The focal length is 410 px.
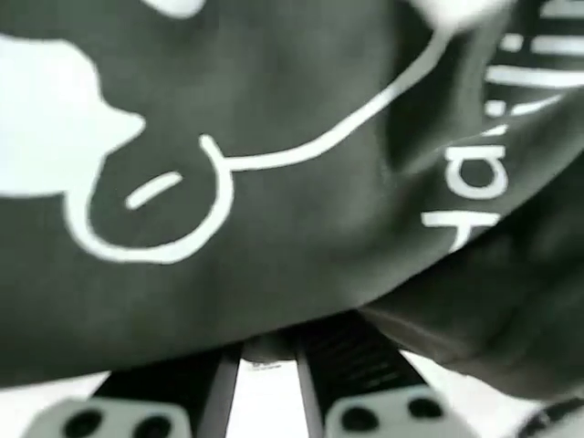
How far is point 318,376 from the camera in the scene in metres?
0.089

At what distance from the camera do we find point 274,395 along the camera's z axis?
0.433ft

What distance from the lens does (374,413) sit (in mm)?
74

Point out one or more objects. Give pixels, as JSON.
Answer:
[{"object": "black shirt", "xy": [274, 228]}]

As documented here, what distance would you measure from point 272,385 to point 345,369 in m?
0.046

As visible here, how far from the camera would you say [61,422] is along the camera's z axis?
0.230ft

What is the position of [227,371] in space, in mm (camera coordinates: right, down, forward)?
(-13, 38, 100)

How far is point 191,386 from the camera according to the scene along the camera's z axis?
0.278 ft

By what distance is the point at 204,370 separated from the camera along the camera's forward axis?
90 millimetres

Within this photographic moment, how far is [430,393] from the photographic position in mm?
79

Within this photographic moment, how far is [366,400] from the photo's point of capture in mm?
77

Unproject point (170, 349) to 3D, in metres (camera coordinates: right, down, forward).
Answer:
(-0.025, 0.030, 0.091)
